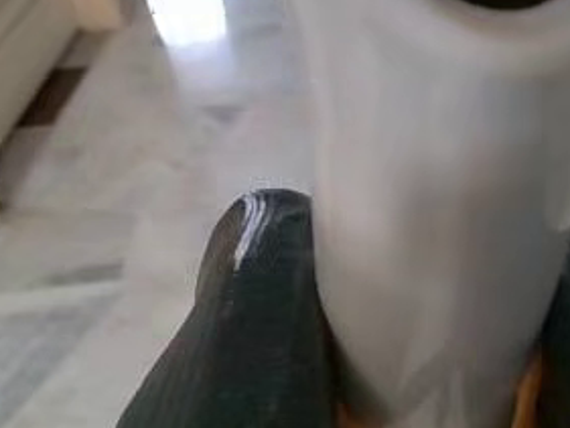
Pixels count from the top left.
Query: Which is nearer in depth, pixel (x=43, y=364) or pixel (x=351, y=418)?
Result: pixel (x=351, y=418)
Query: Camera distance of pixel (x=376, y=238)? Use mm.
Result: ~62 millimetres
Query: How far is pixel (x=538, y=362) from me, looking through this camera? Use mm.
Result: ~72 millimetres
Query: Is it more than 31 millimetres from the camera to pixel (x=343, y=394)?
Result: yes
Query: How far from pixel (x=538, y=362) is pixel (x=351, y=418)? Use mm.
Result: ~18 millimetres
